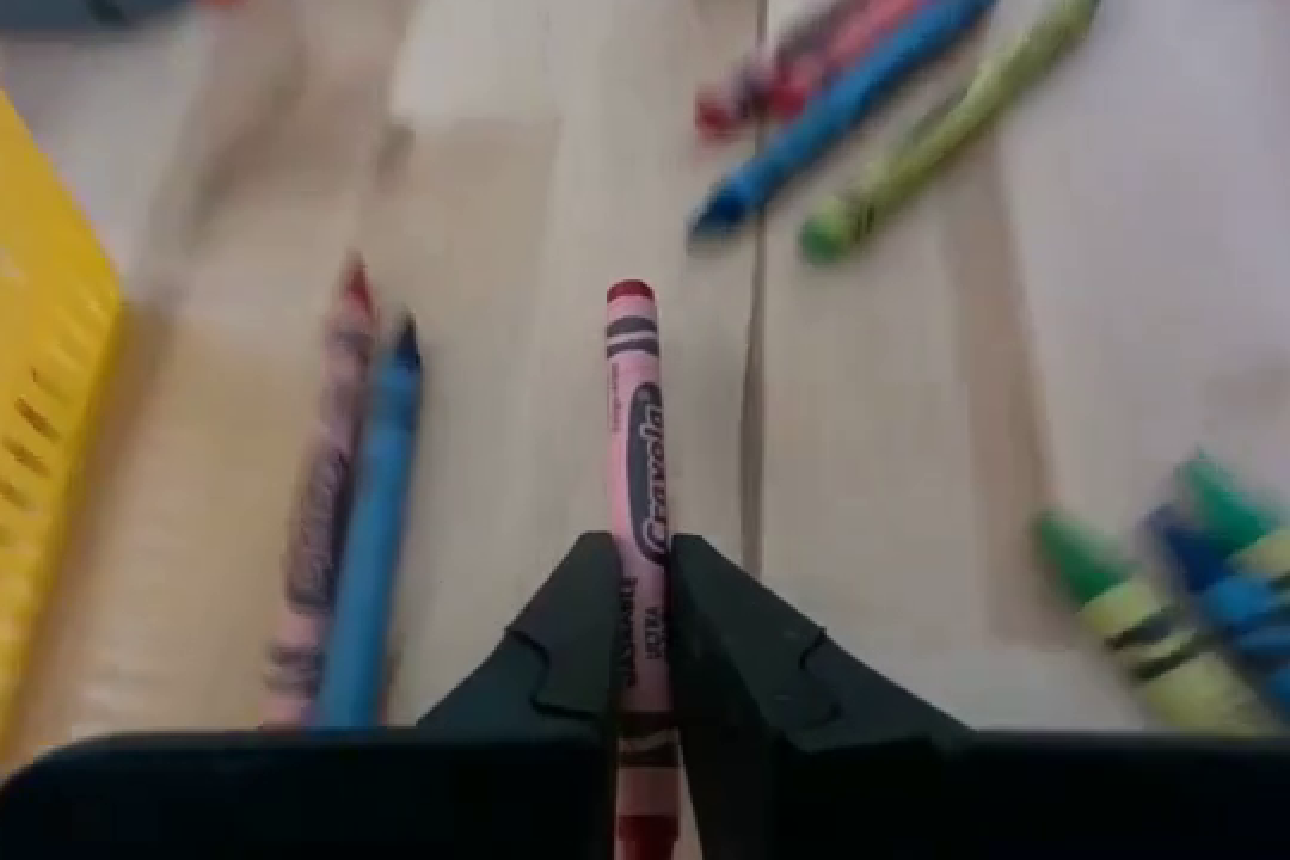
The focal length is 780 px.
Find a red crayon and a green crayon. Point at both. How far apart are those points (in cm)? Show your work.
Red crayon: pixel (641, 488), depth: about 10.6 cm
Green crayon: pixel (1193, 691), depth: about 9.7 cm
Difference across the image: about 7.4 cm
Depth difference = 10.6 - 9.7 = 0.9 cm
Straight-line distance = sqrt(difference across the image^2 + depth difference^2) = sqrt(7.4^2 + 0.9^2) = 7.5 cm
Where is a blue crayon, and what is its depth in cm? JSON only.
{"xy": [868, 82], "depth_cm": 15.3}
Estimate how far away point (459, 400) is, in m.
0.142
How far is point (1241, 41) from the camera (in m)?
0.150
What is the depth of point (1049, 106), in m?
0.151
